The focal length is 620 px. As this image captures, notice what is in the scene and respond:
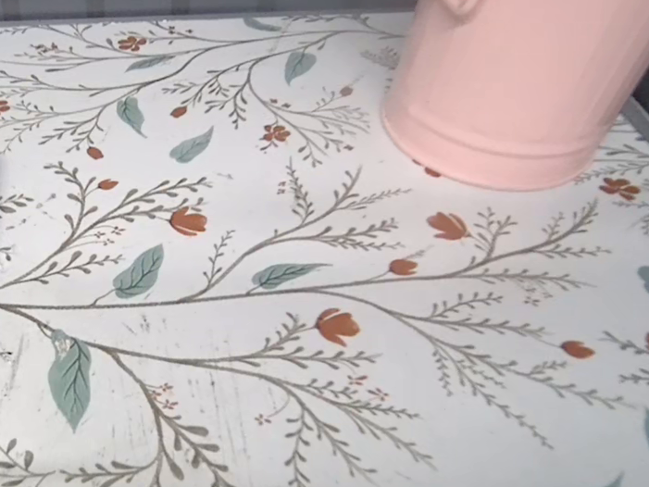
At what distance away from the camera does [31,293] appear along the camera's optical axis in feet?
0.696

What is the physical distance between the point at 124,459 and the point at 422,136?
7.62 inches

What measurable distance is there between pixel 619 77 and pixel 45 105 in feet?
0.767

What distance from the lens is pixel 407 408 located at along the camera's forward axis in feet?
0.715

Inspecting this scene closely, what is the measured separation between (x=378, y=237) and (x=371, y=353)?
5.7cm

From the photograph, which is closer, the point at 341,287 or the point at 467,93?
the point at 341,287

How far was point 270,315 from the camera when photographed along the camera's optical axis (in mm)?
232

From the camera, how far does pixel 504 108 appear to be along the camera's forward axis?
294mm

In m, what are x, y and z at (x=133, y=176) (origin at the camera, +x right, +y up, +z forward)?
(-0.083, 0.029, 0.270)

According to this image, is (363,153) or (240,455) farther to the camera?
(363,153)

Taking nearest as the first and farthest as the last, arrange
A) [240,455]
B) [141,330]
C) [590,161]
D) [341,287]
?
1. [240,455]
2. [141,330]
3. [341,287]
4. [590,161]

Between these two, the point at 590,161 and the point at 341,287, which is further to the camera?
the point at 590,161

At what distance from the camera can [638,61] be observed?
0.282 metres

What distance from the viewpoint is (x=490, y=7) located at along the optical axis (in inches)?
11.10

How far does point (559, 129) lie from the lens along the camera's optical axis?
0.295 meters

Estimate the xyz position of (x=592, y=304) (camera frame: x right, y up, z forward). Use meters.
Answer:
(0.089, -0.023, 0.271)

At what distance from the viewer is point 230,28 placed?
1.237 feet

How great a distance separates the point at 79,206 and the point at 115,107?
0.232 ft

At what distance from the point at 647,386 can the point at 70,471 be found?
0.190 metres

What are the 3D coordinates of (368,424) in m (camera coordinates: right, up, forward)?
(0.012, -0.054, 0.210)

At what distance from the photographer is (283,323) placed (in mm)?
231

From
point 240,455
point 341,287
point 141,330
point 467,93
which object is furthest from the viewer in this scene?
point 467,93

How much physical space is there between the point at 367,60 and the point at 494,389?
0.197 metres
